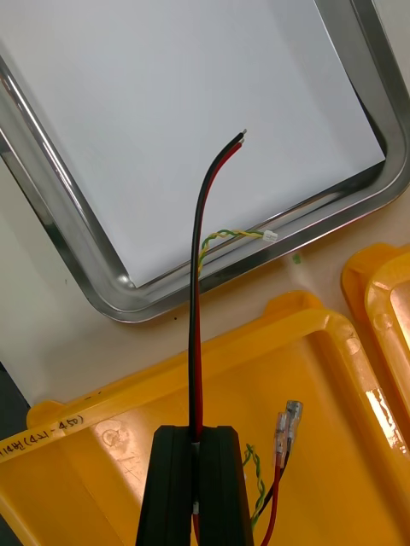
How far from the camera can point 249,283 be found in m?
0.28

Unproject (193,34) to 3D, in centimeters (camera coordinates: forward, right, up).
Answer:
(23.5, -0.3, 16.8)

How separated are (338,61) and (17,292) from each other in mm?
312

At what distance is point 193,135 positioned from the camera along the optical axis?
25.0cm

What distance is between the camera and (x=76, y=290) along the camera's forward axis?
293 mm

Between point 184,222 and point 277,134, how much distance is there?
3.69 inches

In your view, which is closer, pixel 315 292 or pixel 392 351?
pixel 392 351

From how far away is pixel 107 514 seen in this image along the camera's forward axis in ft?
1.12

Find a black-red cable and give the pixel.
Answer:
(193,281)

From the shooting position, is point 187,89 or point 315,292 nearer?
point 187,89

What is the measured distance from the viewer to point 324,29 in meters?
0.23

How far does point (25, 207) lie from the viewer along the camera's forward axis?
280 mm

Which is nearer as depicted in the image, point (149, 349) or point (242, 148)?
point (242, 148)

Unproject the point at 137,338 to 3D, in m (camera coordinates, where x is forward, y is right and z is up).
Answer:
(0.298, -0.054, -0.058)

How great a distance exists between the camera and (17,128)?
25.1 centimetres

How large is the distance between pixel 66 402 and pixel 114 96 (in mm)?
272

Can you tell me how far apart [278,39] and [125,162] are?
0.14 meters

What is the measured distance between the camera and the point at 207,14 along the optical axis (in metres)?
0.23
